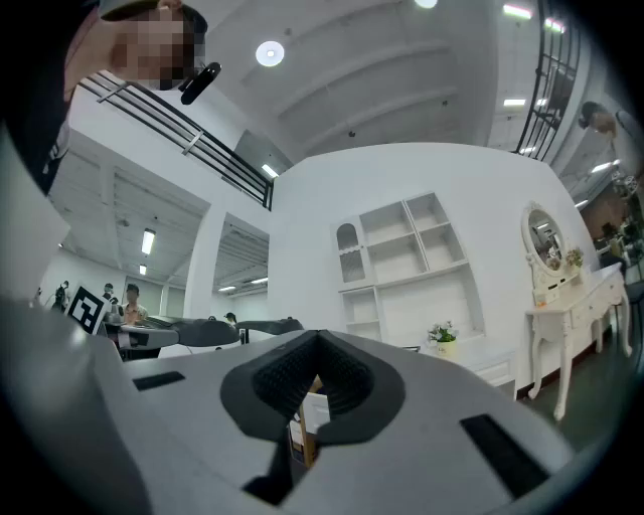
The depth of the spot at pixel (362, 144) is 392 cm.
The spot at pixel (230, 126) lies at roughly 254 cm from the camera.
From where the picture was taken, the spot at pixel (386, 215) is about 136 cm away.
